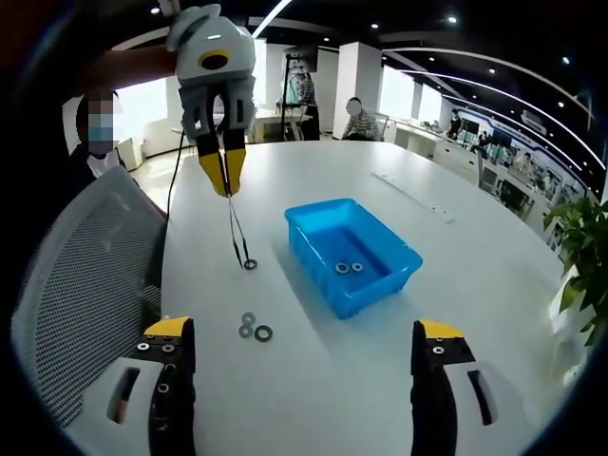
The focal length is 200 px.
What's the depth of the spot at column 257, row 292 in this frame? Measure in millimetres. Return JSON.
=> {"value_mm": 234}
Is it more than 300 millimetres from the camera to the spot at column 400, row 392? Return JSON.
=> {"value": false}
The spot at column 335, row 62 closer than 2100 millimetres to the lens? Return JSON.
=> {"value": false}
Can you tell me whether the spot at column 423, row 163 or the spot at column 338, row 85 is closer to the camera? Return JSON.
=> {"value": "spot at column 423, row 163"}
How far apart, point to point, are the spot at column 423, row 163 and the spot at column 257, row 292? Measure in millimetres. Return JSON.
=> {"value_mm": 963}
camera distance: the spot at column 291, row 193 less than the spot at column 314, row 341? Return JSON.
=> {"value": false}
